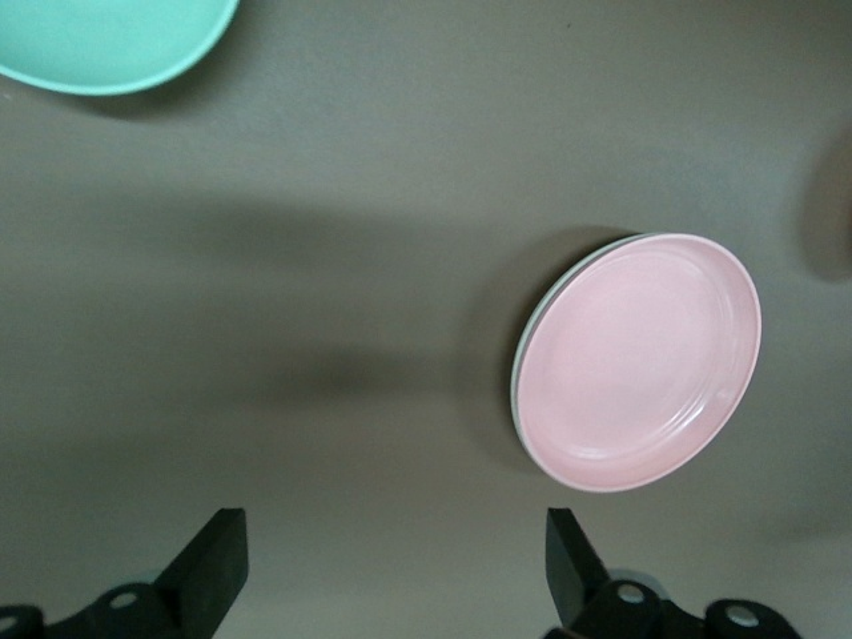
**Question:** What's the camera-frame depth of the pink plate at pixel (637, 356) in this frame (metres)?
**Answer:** Approximately 0.384 m.

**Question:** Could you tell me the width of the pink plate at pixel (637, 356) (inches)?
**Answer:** Just about 7.8 in.

